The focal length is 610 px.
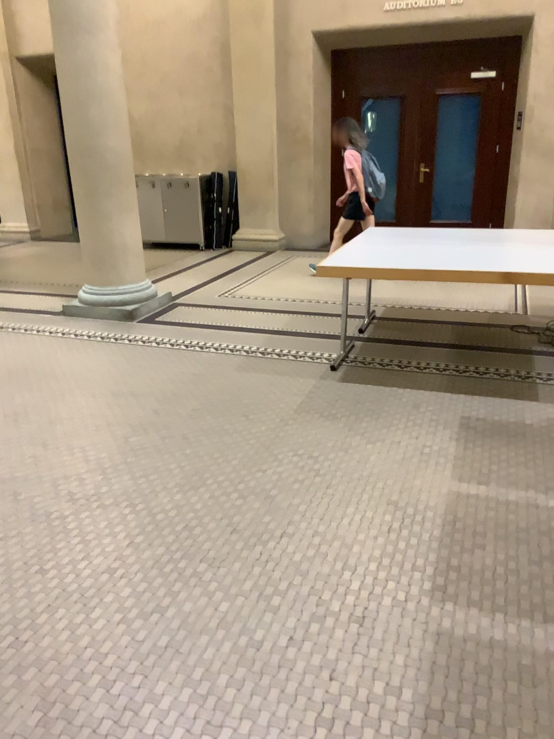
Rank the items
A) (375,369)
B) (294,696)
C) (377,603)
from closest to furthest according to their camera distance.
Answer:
(294,696) < (377,603) < (375,369)

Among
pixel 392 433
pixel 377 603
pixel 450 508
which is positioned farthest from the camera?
pixel 392 433

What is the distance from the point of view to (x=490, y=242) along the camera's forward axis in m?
4.18

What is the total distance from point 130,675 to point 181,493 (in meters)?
0.99

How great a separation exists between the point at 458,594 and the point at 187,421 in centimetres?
181

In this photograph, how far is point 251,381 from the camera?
396 centimetres

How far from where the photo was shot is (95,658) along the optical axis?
6.08 ft

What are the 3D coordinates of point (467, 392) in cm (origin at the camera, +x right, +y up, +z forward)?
(115, -19, 367)

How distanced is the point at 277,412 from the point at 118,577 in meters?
1.50

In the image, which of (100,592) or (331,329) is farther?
(331,329)

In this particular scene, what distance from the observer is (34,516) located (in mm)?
2574

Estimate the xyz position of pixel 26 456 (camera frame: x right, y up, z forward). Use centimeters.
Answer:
(-126, -48, 308)

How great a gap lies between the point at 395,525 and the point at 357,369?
5.68 feet

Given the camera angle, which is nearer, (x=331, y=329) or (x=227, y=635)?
(x=227, y=635)

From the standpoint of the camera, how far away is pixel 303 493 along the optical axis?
8.84 feet

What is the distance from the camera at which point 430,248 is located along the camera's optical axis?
406 centimetres

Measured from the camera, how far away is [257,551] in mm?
2314

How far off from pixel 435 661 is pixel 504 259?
2625 mm

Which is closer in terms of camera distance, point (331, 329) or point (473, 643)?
point (473, 643)

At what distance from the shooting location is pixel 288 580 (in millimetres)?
2156

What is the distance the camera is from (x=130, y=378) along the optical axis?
4.05m

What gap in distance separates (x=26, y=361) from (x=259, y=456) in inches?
88.7

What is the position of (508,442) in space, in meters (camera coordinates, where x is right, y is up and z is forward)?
(1.17, -0.40, 3.08)
